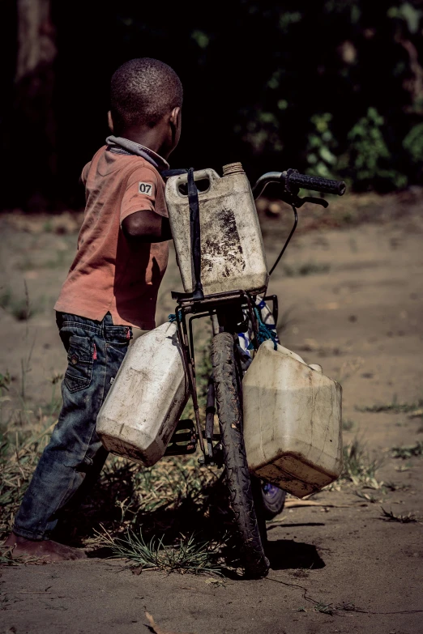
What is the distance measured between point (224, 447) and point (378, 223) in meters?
16.5

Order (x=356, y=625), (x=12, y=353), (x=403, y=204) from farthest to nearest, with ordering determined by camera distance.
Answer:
(x=403, y=204)
(x=12, y=353)
(x=356, y=625)

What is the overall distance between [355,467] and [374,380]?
3268 mm

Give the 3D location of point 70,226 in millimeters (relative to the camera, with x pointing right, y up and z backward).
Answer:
(-1977, 1276, -23016)

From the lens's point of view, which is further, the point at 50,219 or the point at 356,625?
the point at 50,219

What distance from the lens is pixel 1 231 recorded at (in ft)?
72.6

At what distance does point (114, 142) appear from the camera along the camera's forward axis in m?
5.87

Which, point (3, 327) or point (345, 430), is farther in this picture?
point (3, 327)

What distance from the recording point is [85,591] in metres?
5.28

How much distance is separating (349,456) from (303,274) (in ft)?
31.6

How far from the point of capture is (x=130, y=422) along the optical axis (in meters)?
5.29

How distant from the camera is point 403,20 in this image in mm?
25219

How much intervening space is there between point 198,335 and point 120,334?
3.16m

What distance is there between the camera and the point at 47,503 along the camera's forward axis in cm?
589

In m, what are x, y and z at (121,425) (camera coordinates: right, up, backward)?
(-0.29, -0.35, -5.29)

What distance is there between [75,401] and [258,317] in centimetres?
78

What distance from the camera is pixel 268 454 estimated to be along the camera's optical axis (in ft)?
16.9

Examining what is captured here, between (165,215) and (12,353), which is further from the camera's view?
(12,353)

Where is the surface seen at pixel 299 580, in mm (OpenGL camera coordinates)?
(305, -914, -5684)

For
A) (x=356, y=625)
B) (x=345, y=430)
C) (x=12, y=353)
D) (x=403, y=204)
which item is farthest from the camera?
(x=403, y=204)

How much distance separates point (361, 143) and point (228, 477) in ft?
66.3

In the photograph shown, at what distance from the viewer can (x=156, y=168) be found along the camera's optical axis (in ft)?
19.0

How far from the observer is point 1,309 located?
14781 millimetres
